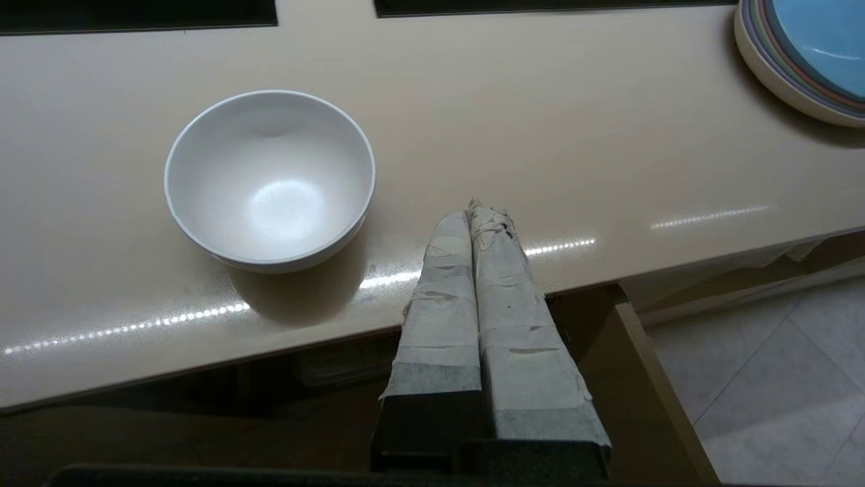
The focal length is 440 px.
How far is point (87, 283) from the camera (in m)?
0.268
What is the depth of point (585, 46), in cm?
43.3
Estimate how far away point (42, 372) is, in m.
0.246
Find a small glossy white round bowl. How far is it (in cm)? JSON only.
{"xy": [272, 161], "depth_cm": 29.4}
